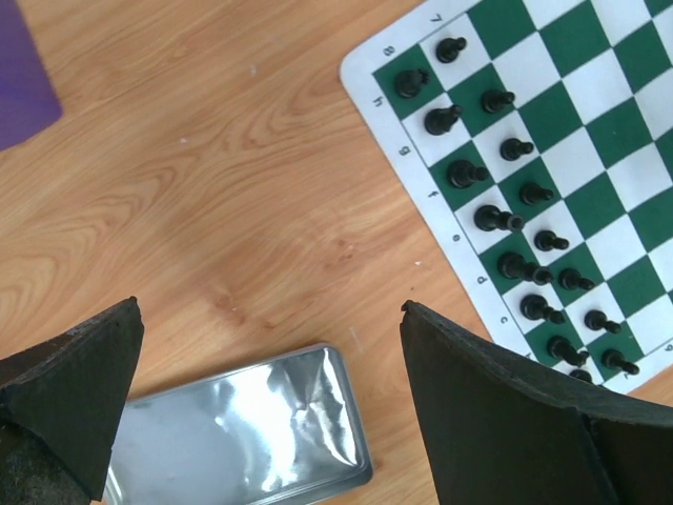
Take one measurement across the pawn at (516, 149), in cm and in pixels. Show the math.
Physical size ~ 2.2 cm
Edge pixels: (500, 149), (533, 149)
Apparent size = 533 - 500 = 33 px
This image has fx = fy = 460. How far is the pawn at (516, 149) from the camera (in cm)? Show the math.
Distance from the camera = focal length * physical size / apparent size = 460 * 2.2 / 33 = 30.7 cm
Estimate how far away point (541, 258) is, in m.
0.333
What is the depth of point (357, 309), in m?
0.329
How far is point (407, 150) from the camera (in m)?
0.312
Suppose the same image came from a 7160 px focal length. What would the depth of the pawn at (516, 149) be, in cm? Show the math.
Distance from the camera = focal length * physical size / apparent size = 7160 * 2.2 / 33 = 477.3 cm
